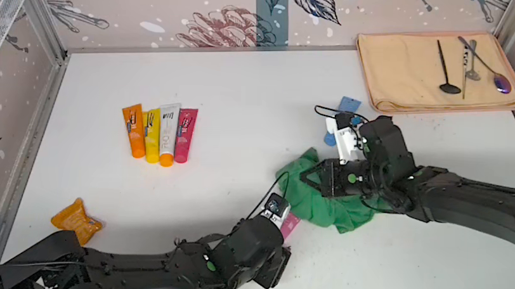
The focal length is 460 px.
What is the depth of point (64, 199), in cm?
95.9
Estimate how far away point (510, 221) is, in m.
0.52
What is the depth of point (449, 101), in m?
1.12
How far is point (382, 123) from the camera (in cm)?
75.4
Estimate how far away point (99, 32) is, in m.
1.24
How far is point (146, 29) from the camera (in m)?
1.24
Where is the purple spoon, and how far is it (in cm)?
(503, 85), 113.9 cm
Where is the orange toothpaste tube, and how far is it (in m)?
(134, 115), 1.087 m
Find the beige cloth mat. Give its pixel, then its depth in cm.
(406, 71), 117.8 cm
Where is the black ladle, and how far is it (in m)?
(446, 87), 1.151 m
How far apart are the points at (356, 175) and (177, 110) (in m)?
0.48
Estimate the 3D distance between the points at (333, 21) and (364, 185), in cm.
58.0
